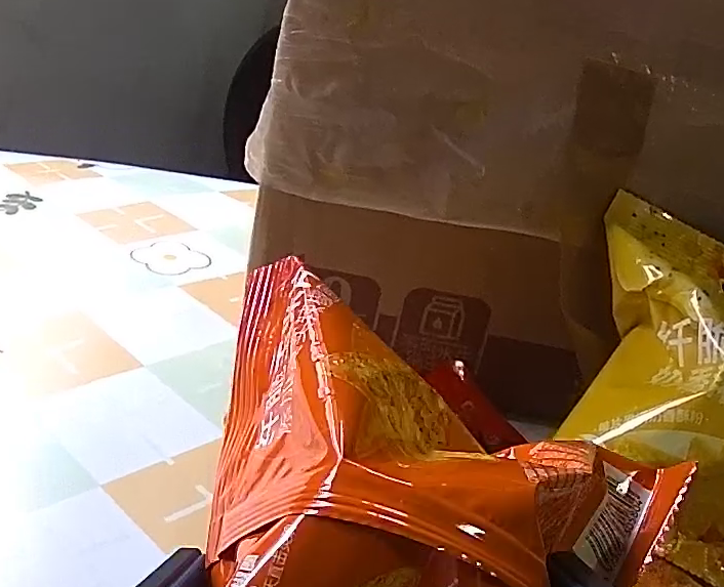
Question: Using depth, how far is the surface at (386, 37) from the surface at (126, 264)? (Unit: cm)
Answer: 20.2

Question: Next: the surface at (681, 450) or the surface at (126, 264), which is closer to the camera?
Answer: surface at (681, 450)

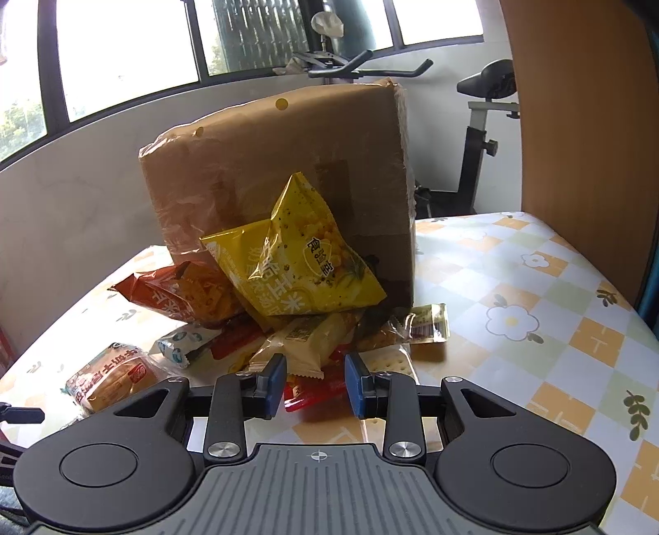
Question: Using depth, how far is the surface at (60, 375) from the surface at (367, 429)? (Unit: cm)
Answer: 41.3

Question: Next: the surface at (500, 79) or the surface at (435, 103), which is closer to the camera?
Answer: surface at (500, 79)

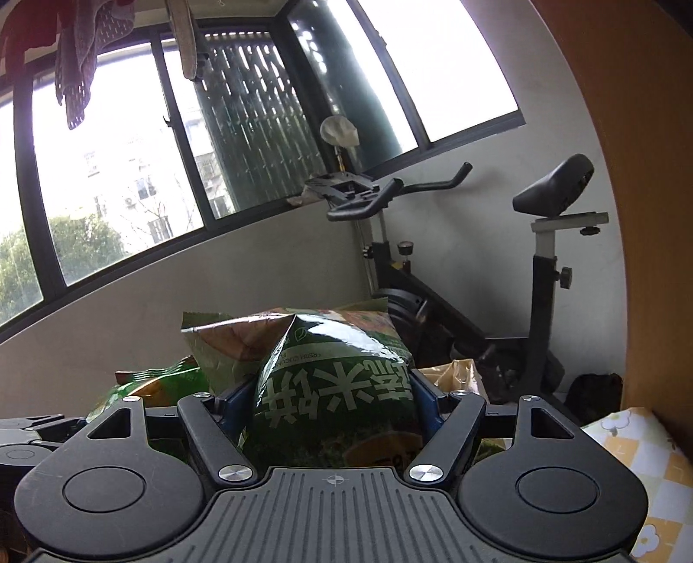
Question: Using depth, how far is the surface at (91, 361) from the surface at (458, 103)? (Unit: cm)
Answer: 166.6

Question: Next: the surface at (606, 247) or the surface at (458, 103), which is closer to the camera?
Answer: surface at (606, 247)

